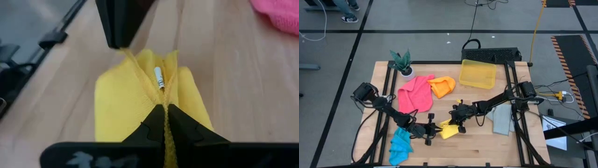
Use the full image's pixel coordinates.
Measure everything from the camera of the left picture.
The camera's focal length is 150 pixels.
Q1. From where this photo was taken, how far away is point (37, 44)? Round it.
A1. 0.30m.

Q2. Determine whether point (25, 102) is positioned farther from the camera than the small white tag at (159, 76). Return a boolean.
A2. True

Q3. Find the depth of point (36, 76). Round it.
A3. 0.25m.

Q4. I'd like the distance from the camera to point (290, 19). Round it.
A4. 0.17m.

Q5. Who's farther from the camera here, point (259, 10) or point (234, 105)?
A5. Point (259, 10).

